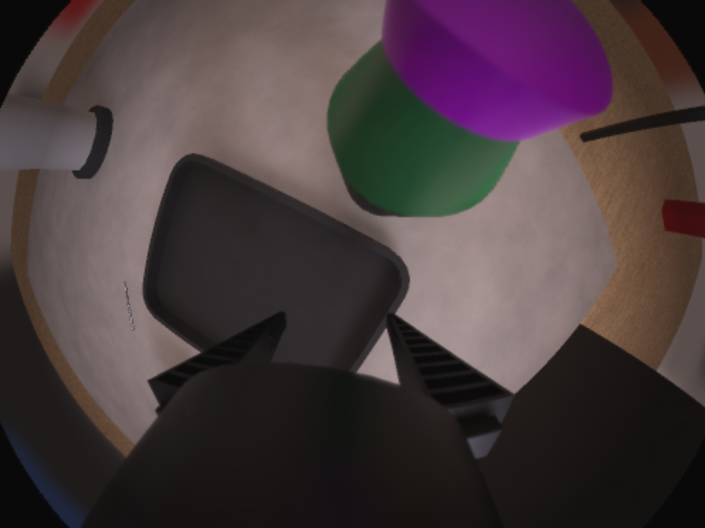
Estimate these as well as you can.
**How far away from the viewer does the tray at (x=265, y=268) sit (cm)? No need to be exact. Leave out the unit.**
17

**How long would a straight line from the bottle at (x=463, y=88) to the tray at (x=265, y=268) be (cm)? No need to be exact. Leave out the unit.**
17

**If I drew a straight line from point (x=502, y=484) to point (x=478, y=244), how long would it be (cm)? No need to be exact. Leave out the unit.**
45

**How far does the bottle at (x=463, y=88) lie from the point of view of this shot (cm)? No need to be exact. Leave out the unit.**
2

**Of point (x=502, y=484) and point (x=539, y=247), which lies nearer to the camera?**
point (x=539, y=247)

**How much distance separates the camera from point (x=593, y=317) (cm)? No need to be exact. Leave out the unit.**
98

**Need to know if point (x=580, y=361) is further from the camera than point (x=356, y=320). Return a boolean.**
true

